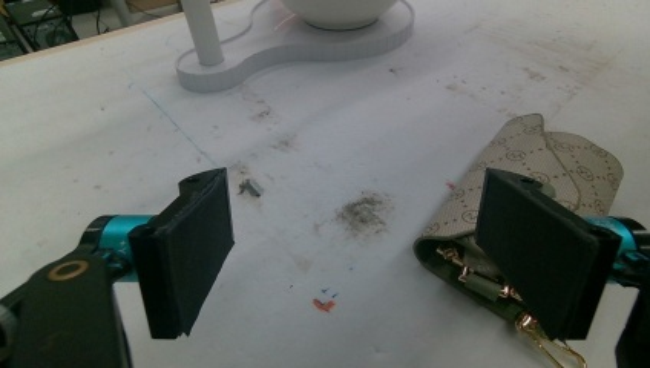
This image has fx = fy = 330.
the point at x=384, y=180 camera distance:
7.7 in
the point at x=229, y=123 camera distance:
9.4 in
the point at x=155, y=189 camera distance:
7.6 in
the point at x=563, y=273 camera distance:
2.8 in
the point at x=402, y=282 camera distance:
5.9 in
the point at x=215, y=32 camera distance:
10.3 in
